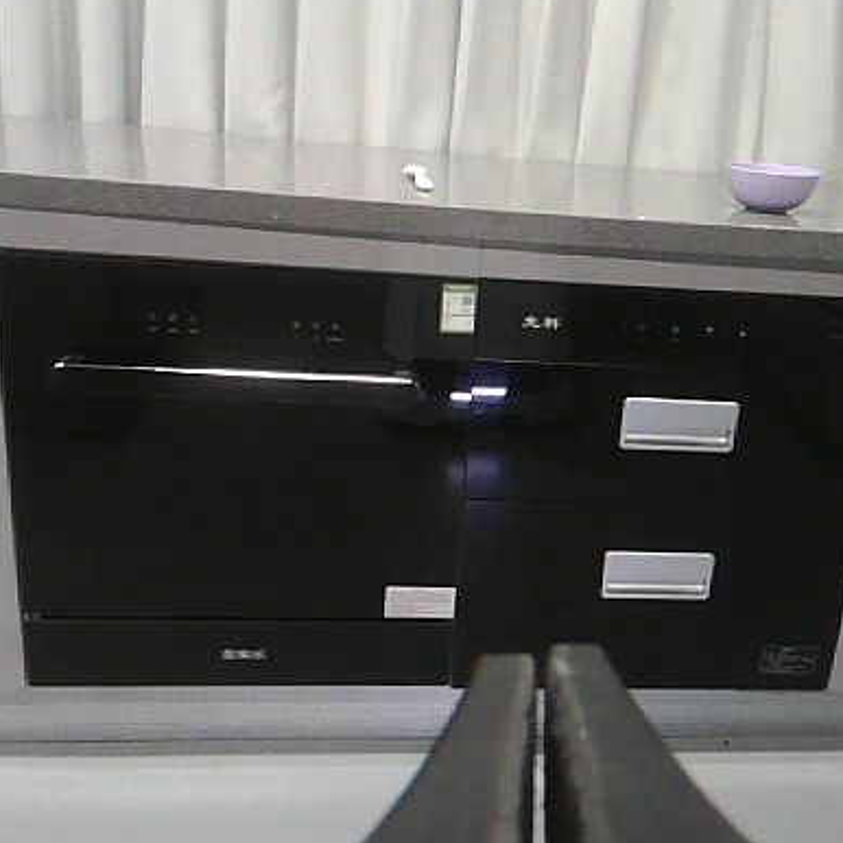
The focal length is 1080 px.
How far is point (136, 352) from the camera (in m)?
1.35
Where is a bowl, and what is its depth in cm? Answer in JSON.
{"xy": [767, 188], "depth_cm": 145.9}
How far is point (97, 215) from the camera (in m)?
1.28
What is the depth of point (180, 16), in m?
1.79
